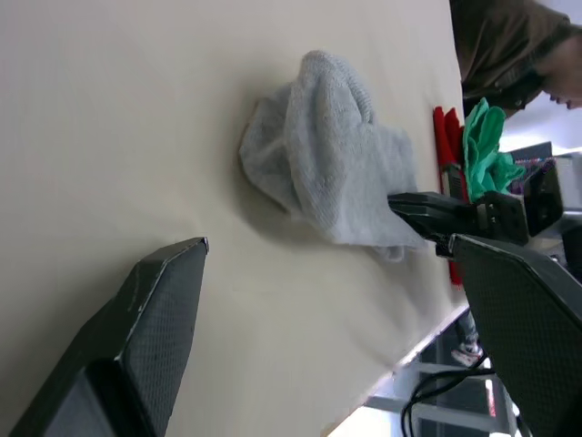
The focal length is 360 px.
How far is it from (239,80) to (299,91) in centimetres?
2.3

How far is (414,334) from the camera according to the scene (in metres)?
0.248

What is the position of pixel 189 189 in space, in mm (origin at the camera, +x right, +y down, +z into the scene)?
(-30, -8, 107)

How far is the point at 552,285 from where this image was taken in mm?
65

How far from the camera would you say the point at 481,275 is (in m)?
0.087

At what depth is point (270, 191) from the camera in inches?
4.88

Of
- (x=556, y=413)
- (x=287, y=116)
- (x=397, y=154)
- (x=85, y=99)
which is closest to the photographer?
(x=556, y=413)

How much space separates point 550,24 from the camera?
0.940m

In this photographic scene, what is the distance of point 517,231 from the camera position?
0.232 m

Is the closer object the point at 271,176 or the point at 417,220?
the point at 271,176

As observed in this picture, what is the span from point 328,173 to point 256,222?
30mm

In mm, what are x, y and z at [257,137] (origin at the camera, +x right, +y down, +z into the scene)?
(-12, -28, 125)

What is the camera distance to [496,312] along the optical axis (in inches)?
3.17

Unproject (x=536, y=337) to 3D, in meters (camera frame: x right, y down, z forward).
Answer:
(0.047, 0.023, 0.068)

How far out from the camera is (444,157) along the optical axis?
410 mm

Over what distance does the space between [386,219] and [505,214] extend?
10.6 cm

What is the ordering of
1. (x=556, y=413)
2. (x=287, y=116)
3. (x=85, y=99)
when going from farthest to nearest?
(x=287, y=116), (x=85, y=99), (x=556, y=413)

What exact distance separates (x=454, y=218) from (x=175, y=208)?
19.0 cm

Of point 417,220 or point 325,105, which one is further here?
point 417,220

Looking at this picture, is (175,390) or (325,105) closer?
(175,390)

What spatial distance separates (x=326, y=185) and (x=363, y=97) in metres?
0.058

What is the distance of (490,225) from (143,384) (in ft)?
0.777

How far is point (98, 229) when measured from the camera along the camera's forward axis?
85mm
